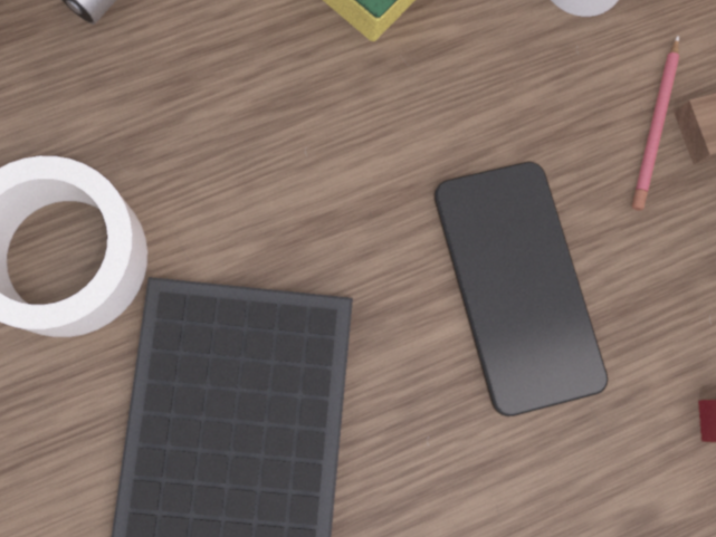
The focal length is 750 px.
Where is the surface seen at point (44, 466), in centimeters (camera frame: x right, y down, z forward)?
(-19.3, 12.1, 45.1)

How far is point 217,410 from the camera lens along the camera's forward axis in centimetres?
44.9

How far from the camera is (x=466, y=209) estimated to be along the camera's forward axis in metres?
0.496

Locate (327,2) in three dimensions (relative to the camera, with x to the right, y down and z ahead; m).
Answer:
(-0.021, -0.185, 0.520)

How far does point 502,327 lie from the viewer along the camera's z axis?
0.483 metres

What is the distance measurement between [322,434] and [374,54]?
10.28 inches

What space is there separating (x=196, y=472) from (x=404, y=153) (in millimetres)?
247

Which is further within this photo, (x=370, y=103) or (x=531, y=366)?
(x=370, y=103)

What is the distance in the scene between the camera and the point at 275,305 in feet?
1.524

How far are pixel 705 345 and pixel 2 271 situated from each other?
17.99 inches

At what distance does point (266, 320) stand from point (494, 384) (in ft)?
0.491

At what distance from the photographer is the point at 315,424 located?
45.3 cm

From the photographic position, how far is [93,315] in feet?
1.419

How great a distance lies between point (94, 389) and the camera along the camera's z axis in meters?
0.462

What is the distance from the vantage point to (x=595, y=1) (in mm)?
520

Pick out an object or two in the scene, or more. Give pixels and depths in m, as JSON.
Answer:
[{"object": "phone", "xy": [519, 289], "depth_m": 0.489}]
